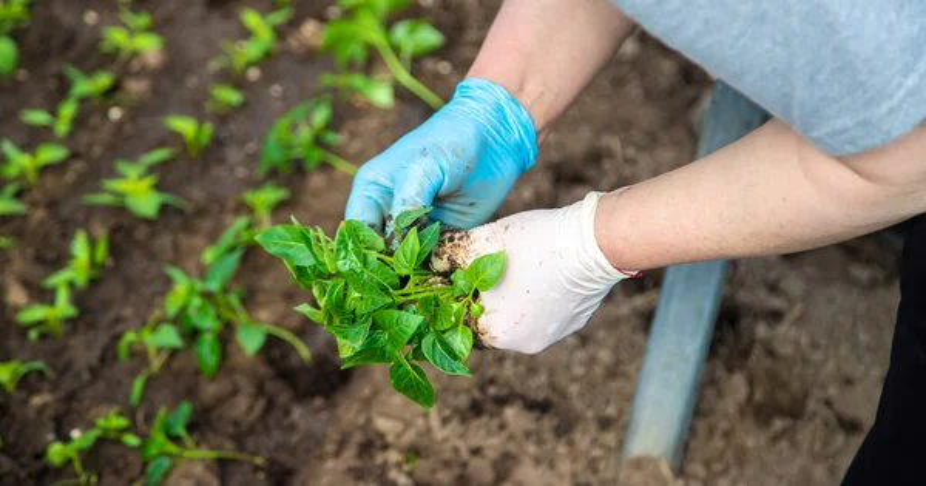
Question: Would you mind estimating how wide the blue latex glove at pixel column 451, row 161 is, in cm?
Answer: Best guess: 8.9 cm.

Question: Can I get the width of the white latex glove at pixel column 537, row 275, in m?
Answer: About 0.104 m across.

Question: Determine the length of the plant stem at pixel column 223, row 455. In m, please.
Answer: Roughly 0.073 m.

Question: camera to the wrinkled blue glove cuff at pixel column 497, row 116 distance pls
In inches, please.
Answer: Around 38.3 in.

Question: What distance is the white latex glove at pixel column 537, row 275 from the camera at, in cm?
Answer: I'd say 89.0 cm.

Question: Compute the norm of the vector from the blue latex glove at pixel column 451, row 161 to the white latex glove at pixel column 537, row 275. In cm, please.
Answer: Approximately 12.5 cm.

